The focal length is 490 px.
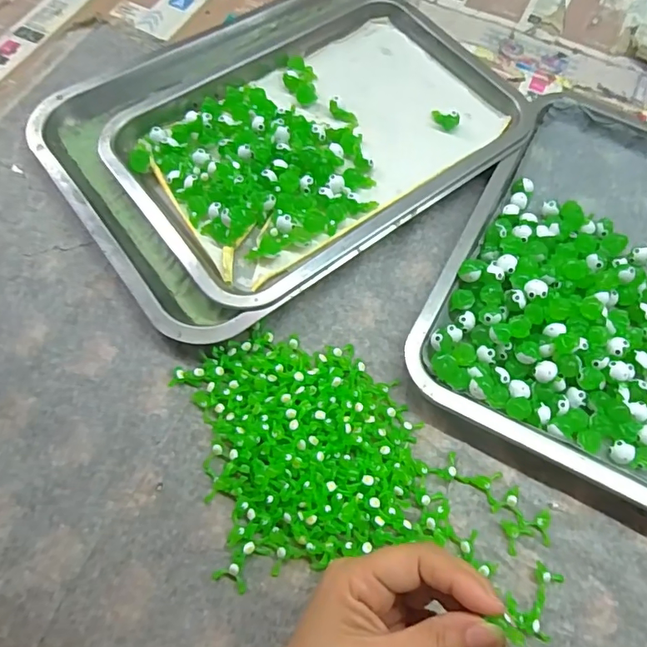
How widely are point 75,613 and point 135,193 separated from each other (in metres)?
0.275

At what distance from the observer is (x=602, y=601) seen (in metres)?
0.273

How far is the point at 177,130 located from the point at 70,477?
0.269 metres

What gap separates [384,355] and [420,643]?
0.590ft

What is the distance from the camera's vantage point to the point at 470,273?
1.095ft

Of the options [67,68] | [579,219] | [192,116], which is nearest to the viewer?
[579,219]

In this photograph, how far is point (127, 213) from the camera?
15.44 inches

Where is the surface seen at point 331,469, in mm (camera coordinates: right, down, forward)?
(7, 91, 302)

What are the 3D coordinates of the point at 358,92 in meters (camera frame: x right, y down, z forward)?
(0.033, -0.204, 0.436)

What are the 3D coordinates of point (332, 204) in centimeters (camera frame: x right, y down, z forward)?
(0.9, -9.0, 37.4)

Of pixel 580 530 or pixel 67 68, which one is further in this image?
pixel 67 68

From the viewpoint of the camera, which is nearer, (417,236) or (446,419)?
(446,419)

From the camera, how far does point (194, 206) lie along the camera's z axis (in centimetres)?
38.1

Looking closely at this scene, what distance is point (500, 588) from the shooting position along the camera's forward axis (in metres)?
0.276

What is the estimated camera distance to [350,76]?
17.54 inches

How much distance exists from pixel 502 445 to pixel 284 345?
0.162 m

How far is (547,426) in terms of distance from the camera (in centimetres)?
30.4

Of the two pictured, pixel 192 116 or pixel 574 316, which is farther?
pixel 192 116

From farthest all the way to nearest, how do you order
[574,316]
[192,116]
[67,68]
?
1. [67,68]
2. [192,116]
3. [574,316]

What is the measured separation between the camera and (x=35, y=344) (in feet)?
1.141

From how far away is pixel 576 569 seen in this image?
0.280 m

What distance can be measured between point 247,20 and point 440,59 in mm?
182

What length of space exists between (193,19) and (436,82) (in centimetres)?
24.2
